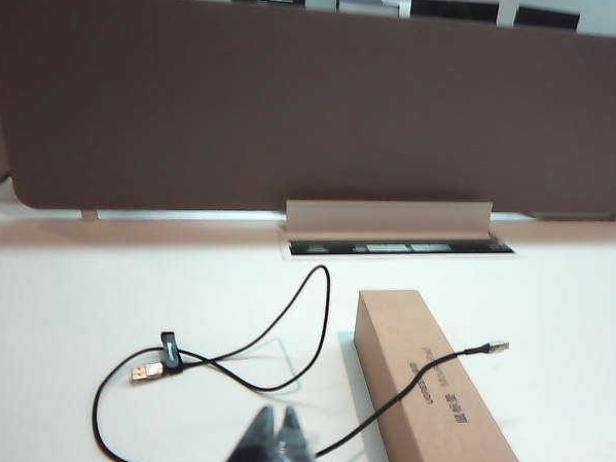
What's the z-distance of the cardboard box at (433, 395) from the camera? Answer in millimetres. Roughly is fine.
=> The cardboard box at (433, 395) sits about 356 mm away.
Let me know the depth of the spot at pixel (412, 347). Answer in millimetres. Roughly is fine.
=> The camera is 410 mm from the spot at pixel (412, 347).
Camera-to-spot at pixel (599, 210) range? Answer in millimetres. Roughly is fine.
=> The depth is 906 mm.
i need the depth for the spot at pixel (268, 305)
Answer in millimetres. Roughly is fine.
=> It's about 582 mm away.
